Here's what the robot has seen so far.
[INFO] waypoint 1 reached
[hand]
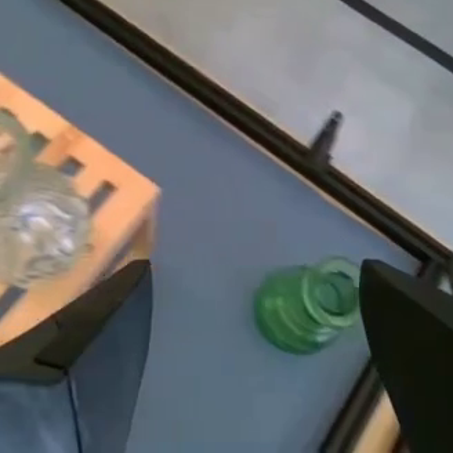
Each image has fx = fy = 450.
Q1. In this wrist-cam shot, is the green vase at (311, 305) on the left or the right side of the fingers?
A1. Right.

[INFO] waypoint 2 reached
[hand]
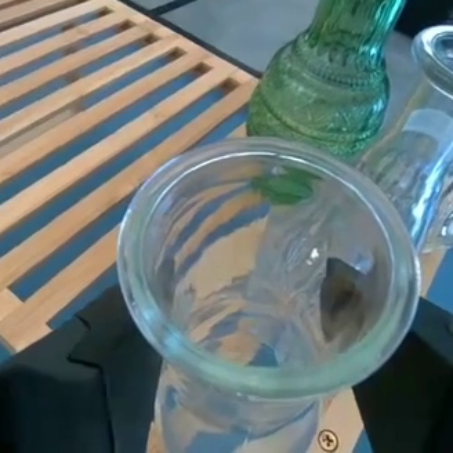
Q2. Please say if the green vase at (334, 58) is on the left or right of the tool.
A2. Right.

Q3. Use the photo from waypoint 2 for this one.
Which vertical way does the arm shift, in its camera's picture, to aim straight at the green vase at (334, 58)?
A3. Up.

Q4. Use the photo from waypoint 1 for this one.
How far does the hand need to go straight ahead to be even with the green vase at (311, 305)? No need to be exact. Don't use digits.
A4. One hundred sixty-one millimetres.

